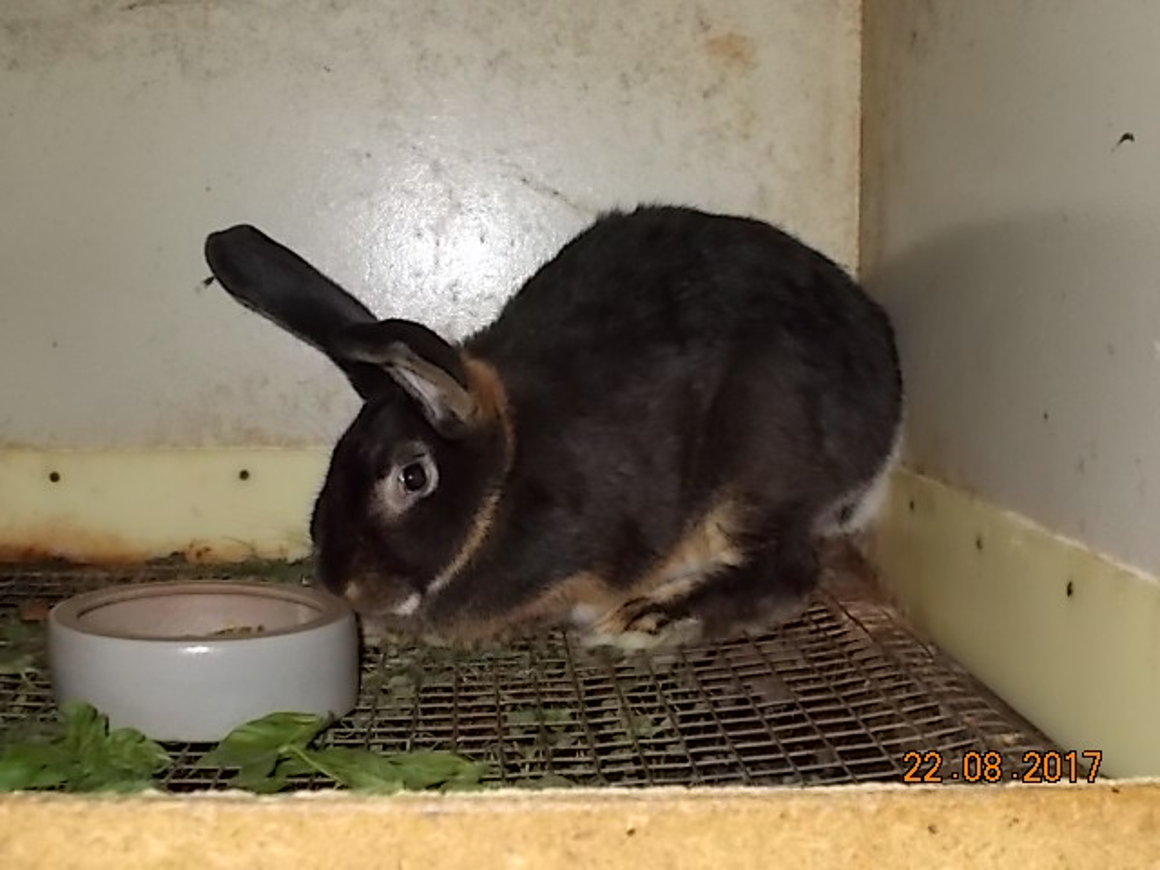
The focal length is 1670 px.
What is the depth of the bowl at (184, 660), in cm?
79.2
